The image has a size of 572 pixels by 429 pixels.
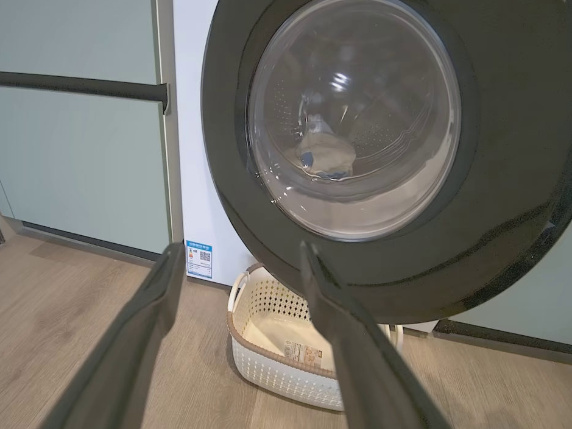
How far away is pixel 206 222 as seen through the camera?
2.177 ft

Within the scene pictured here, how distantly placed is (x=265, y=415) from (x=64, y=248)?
0.796 meters

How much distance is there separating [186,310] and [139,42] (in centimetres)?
59.6

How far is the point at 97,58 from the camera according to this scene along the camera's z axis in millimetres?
496

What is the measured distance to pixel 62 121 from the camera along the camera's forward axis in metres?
0.582

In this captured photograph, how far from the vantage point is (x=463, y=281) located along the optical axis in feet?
0.979

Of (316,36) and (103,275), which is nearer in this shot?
(316,36)

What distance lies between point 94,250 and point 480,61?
1012 millimetres

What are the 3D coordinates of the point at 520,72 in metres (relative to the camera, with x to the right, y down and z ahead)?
(0.172, -0.105, 0.233)

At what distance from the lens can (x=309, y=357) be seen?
65.3cm

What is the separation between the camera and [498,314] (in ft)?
2.201

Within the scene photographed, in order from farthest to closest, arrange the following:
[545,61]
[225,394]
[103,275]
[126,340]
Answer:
[103,275], [225,394], [545,61], [126,340]

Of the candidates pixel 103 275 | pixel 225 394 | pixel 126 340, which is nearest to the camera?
pixel 126 340

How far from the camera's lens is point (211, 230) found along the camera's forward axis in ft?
2.208

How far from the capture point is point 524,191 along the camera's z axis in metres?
0.251

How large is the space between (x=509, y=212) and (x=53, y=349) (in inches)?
32.83

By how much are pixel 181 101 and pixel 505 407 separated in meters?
0.869

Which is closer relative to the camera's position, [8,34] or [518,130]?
[518,130]

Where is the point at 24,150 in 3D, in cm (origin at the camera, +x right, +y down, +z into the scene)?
(-64.9, -15.9, 64.3)

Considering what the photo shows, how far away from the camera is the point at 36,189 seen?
0.706 meters

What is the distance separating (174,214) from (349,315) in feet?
2.168

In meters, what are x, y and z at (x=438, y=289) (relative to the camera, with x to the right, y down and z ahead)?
(0.151, 0.075, 0.320)
